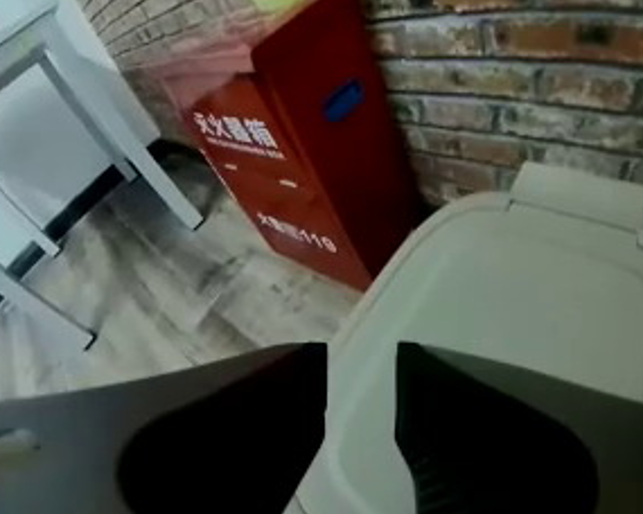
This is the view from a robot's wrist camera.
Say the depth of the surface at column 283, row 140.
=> 403mm
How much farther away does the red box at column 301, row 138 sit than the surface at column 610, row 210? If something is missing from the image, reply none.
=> 207mm
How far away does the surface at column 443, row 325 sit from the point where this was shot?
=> 195mm
